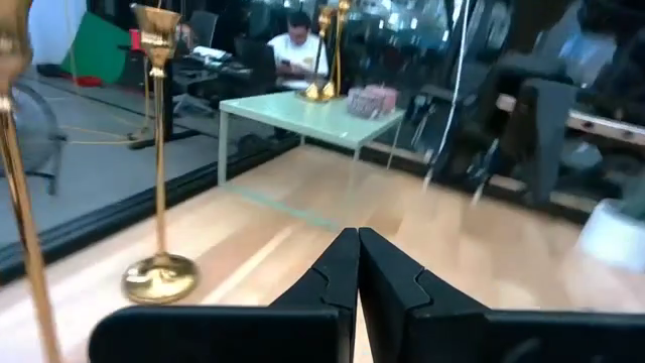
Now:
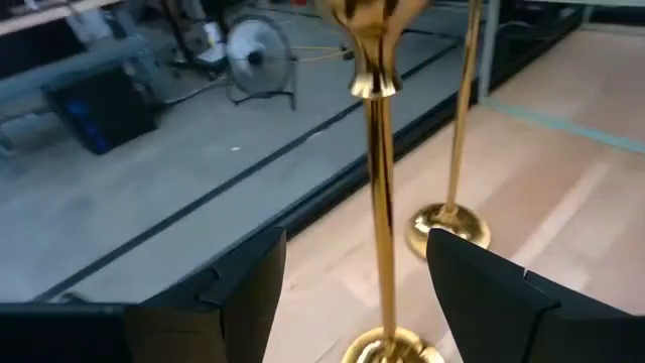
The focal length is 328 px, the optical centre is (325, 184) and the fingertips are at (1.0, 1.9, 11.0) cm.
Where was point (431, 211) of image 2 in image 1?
[153, 259]
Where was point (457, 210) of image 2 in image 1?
[169, 255]
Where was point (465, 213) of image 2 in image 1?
[183, 259]
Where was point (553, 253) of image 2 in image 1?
[243, 285]
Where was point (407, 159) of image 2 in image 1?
[147, 222]
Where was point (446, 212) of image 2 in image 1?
[159, 256]
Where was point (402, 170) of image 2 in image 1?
[139, 231]
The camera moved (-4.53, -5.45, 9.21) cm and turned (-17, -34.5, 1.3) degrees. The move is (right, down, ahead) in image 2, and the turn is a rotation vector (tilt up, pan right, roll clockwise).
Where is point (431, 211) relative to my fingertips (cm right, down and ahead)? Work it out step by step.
Same point in image 1: (153, 259)
Lens distortion: small
Without the rotation = (153, 259) rotated by (17, 34.5, -1.3) degrees = (367, 156)
Disparity in x = 367 - 431 = -64 px
Pixels from centre = 367 - 325 = 42 px
Depth = (focal length · move right - pixels from centre · move ahead) / disparity = (328 · (-4.53) - 42 · 9.21) / (-64) = (-1485.84 - 386.82) / (-64) = -1872.66 / (-64) = 29.3 cm
Right of the camera = (x - centre x) · depth / focal length = (431 - 325) · 29.3 / 328 = 9.5 cm
Down from the camera = (y - centre y) · depth / focal length = (211 - 184) · 29.3 / 328 = 2.4 cm
Offset = (right, down, depth) - fingertips = (9.5, 2.4, 29.3) - (1.0, 1.9, 11.0) = (8.5, 0.5, 18.3) cm
Between the fingers? no
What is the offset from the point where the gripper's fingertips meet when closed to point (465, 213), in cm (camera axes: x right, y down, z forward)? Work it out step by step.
Same point in image 1: (183, 259)
Lens distortion: small
Without the rotation = (183, 259) rotated by (17, 34.5, -1.3) degrees = (392, 157)
Disparity in x = 392 - 465 = -73 px
Pixels from centre = 392 - 325 = 67 px
Depth = (focal length · move right - pixels from centre · move ahead) / disparity = (328 · (-4.53) - 67 · 9.21) / (-73) = (-1485.84 - 617.07) / (-73) = -2102.91 / (-73) = 28.8 cm
Right of the camera = (x - centre x) · depth / focal length = (465 - 325) · 28.8 / 328 = 12.3 cm
Down from the camera = (y - centre y) · depth / focal length = (213 - 184) · 28.8 / 328 = 2.5 cm
Offset = (right, down, depth) - fingertips = (12.3, 2.5, 28.8) - (1.0, 1.9, 11.0) = (11.3, 0.6, 17.8) cm
Between the fingers? no
